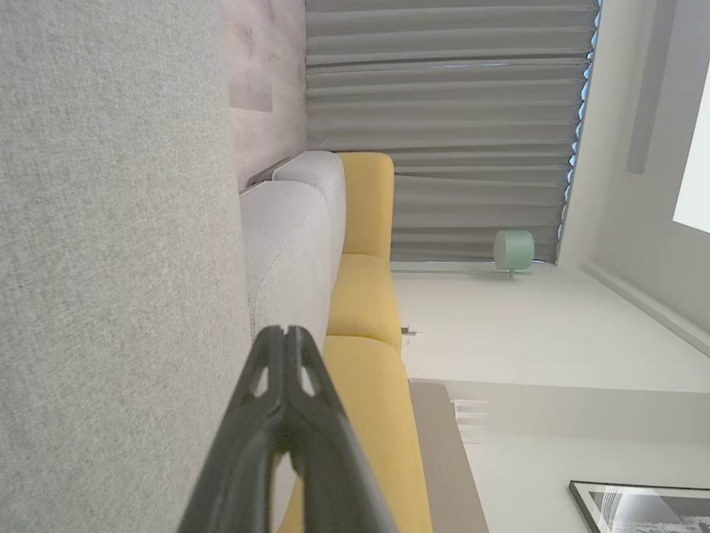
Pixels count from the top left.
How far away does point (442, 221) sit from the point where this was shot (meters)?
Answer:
3.821 meters
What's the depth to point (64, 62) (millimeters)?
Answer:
152 millimeters
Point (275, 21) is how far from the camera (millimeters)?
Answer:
2304 millimeters
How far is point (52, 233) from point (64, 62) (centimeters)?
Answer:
6.5 centimeters
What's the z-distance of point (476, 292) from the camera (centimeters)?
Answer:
323.7 centimeters
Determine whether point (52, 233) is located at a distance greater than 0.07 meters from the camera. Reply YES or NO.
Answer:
YES
